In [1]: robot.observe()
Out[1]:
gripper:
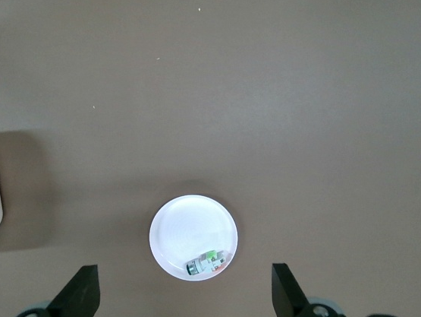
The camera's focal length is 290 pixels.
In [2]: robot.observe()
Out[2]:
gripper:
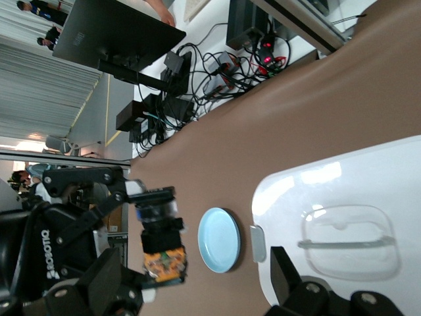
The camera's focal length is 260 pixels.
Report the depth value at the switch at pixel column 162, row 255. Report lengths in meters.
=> 0.188 meters.
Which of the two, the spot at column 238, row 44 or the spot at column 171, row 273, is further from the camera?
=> The spot at column 238, row 44.
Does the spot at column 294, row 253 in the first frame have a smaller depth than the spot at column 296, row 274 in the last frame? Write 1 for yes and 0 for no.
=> 0
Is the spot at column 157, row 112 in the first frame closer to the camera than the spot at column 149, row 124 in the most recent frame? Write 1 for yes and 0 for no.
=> 1
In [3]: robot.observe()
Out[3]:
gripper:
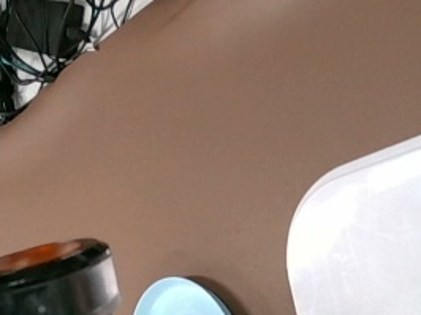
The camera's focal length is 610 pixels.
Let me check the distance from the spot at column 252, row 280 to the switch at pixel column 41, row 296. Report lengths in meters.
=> 0.511 meters.
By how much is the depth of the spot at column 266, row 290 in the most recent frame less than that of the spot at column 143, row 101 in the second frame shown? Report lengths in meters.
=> 0.593 meters.
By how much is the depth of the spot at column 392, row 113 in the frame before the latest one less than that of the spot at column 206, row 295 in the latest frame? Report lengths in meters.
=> 0.194 meters.
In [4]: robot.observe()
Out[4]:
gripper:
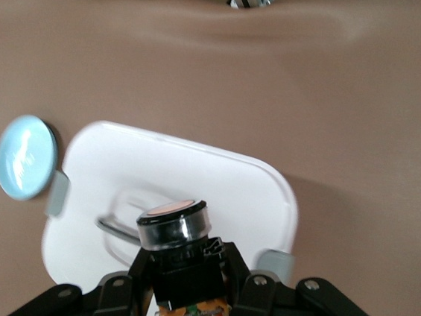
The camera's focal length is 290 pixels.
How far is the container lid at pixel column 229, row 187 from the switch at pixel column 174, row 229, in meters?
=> 0.194 meters.
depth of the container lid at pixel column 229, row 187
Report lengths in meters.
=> 0.319 meters.
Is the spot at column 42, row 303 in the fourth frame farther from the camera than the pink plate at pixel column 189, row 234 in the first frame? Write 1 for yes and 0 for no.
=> 0
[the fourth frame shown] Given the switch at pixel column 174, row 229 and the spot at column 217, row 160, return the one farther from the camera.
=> The spot at column 217, row 160.
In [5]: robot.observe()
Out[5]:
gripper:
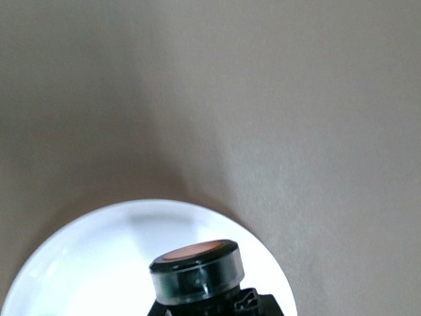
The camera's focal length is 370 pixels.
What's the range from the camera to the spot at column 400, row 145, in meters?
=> 0.242 meters.
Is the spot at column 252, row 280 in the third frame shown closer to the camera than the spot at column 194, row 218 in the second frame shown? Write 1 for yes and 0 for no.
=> 1
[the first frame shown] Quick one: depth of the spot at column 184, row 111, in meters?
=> 0.605 meters.
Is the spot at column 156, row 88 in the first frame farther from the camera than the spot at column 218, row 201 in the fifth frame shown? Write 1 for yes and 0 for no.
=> 1
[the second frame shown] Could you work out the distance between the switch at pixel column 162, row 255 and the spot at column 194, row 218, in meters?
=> 0.703 meters.
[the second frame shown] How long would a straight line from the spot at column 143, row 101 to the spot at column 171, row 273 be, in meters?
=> 1.114 meters.
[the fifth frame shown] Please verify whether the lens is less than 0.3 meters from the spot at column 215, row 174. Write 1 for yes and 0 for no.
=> 1
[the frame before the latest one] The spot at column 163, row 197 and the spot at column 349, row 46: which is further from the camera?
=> The spot at column 349, row 46.
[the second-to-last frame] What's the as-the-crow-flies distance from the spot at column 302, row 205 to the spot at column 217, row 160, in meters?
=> 0.182 meters.
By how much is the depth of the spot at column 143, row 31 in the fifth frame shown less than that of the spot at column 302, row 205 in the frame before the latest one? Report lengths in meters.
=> 0.204 meters.
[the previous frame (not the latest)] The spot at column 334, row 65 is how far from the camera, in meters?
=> 0.438 meters.
